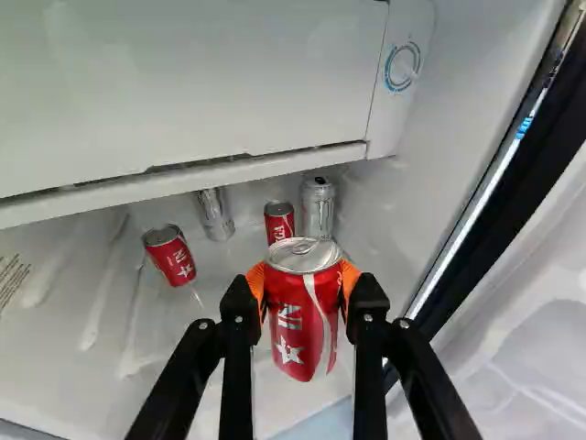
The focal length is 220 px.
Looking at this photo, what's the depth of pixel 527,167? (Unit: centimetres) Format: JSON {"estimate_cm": 16.2}
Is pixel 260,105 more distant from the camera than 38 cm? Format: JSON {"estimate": false}
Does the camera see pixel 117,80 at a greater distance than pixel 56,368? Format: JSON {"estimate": false}
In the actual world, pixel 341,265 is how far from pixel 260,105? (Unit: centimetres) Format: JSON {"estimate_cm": 13.9}
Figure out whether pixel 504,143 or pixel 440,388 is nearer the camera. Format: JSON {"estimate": "pixel 440,388"}
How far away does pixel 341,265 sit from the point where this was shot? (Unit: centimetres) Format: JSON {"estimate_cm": 16.5}
